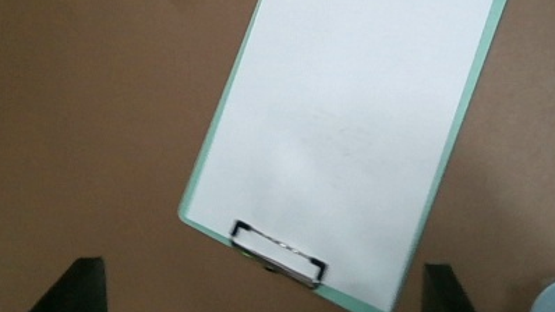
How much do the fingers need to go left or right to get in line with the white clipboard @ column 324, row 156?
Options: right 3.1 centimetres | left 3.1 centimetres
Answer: right 3.1 centimetres
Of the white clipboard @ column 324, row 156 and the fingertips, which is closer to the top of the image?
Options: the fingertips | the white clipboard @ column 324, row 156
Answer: the white clipboard @ column 324, row 156
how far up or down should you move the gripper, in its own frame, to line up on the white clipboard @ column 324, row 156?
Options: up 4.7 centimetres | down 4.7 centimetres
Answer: down 4.7 centimetres
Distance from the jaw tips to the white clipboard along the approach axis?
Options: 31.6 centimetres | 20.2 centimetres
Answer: 31.6 centimetres
